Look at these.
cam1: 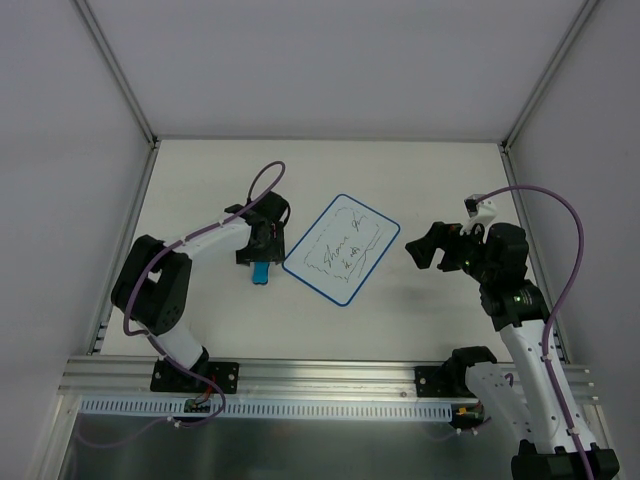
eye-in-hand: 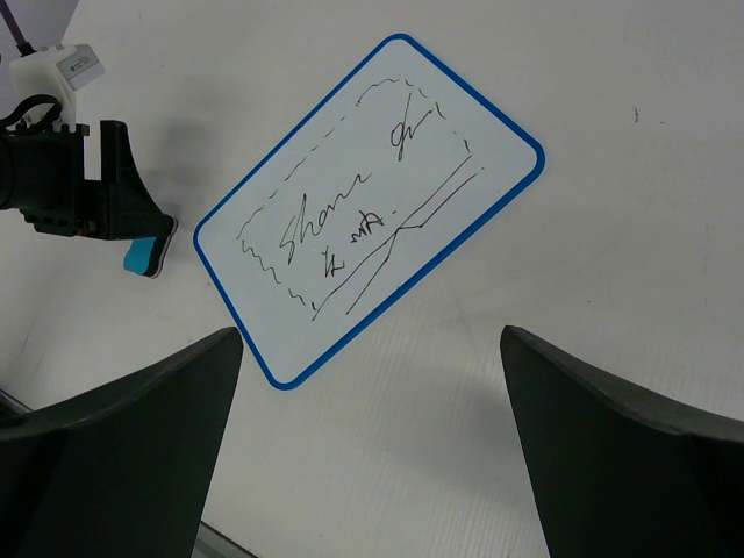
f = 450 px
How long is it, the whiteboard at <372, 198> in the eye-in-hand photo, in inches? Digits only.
11.7

